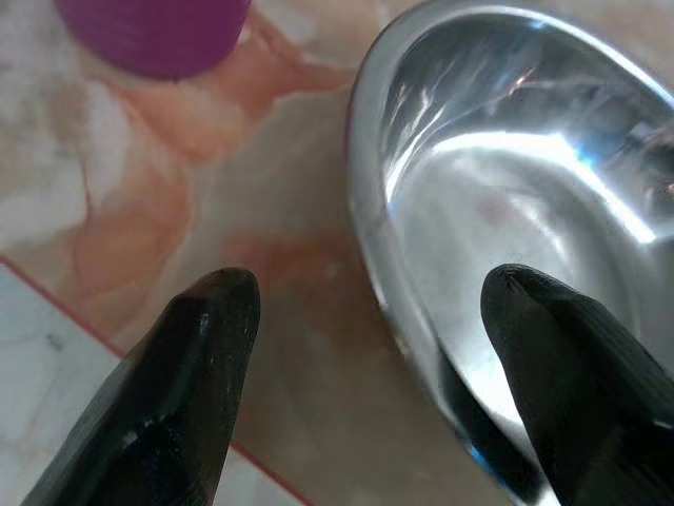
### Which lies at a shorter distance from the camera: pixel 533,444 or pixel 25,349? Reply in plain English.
Pixel 533,444 is in front.

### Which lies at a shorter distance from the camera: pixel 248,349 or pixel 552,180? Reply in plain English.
Pixel 248,349 is in front.

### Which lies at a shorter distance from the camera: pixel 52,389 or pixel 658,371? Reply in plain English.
Pixel 658,371 is in front.

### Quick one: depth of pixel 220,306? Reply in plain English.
Its depth is about 76 mm.

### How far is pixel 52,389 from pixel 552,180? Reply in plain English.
Just about 857 mm.

